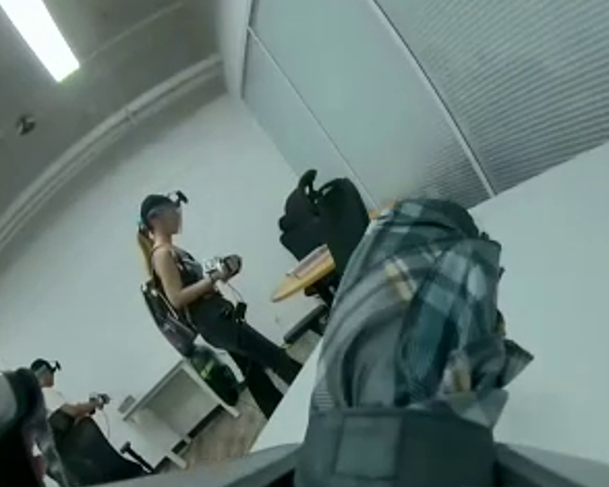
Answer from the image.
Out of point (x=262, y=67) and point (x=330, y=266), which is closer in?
point (x=330, y=266)

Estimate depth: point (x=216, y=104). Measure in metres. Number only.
3.21

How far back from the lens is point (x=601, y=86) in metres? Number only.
0.57

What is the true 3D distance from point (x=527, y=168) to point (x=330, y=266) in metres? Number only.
0.97

